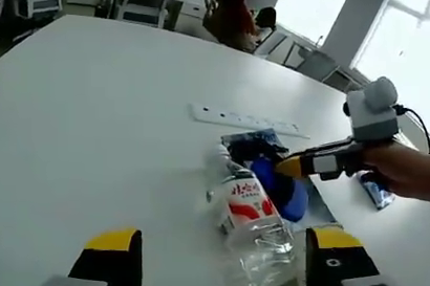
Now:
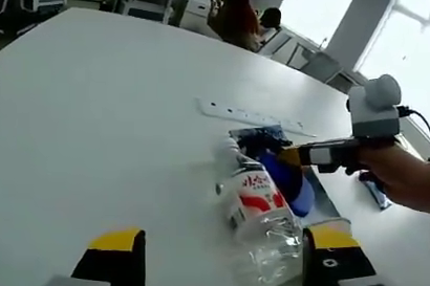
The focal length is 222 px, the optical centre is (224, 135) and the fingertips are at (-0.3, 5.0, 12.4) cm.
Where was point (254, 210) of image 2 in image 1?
[242, 218]
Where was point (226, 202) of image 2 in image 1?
[216, 209]
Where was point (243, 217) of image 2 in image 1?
[232, 225]
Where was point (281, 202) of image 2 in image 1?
[270, 210]
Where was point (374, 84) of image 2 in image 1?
[373, 87]
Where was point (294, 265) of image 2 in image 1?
[287, 270]
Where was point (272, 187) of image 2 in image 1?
[261, 194]
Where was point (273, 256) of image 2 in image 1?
[263, 262]
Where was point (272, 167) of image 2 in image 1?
[263, 172]
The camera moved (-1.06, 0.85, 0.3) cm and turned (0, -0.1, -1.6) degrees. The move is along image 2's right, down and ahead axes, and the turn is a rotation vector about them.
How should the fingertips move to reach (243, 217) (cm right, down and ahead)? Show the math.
In image 1: (232, 225)
Lens distortion: small
Without the rotation = (232, 225) rotated by (0, 0.1, 1.6) degrees = (230, 225)
Disparity in x = 230 − 243 = -13 px
Pixels from centre = 230 − 224 = 6 px
Depth = (focal length × move right − pixels from centre × move ahead) ÷ disparity = (222 × (-1.06) − 6 × 0.3) ÷ (-13) = (-235.32 − 1.8) ÷ (-13) = -237.12 ÷ (-13) = 18.2 cm
Right of the camera ≈ 1.7 cm
Down from the camera ≈ 7.1 cm
From the fingertips = (right, down, depth) − fingertips = (1.7, 7.1, 18.2) − (-0.3, 5.0, 12.4) = (2.0, 2.1, 5.8) cm
Between the fingers? no
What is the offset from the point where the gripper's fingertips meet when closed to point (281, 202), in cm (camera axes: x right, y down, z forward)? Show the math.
In image 1: (270, 210)
Lens distortion: small
Without the rotation = (270, 210) rotated by (0, 0.1, 1.6) degrees = (268, 211)
Disparity in x = 268 − 281 = -13 px
Pixels from centre = 268 − 224 = 44 px
Depth = (focal length × move right − pixels from centre × move ahead) ÷ disparity = (222 × (-1.06) − 44 × 0.3) ÷ (-13) = (-235.32 − 13.2) ÷ (-13) = -248.52 ÷ (-13) = 19.1 cm
Right of the camera ≈ 5.2 cm
Down from the camera ≈ 6.2 cm
From the fingertips = (right, down, depth) − fingertips = (5.2, 6.2, 19.1) − (-0.3, 5.0, 12.4) = (5.5, 1.2, 6.7) cm
Between the fingers? no
